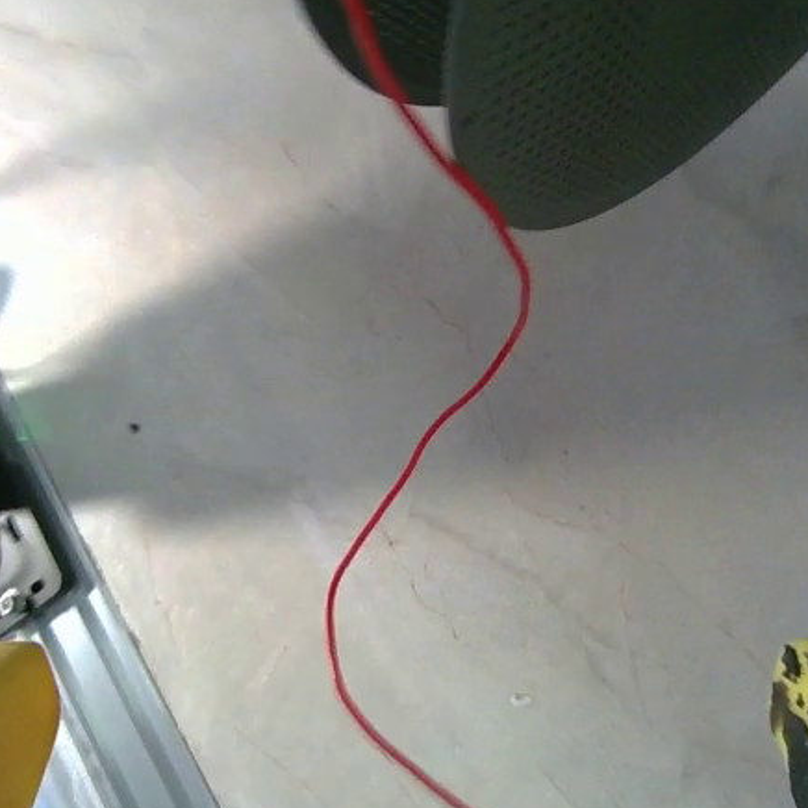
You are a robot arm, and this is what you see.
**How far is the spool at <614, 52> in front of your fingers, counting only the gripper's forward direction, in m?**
0.116 metres

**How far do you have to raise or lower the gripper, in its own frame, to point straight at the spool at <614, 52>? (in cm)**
up by 7.2 centimetres

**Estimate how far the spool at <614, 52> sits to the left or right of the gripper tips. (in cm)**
right by 4.6 centimetres

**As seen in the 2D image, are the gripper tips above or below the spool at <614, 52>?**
below

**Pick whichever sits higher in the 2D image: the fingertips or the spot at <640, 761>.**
the fingertips

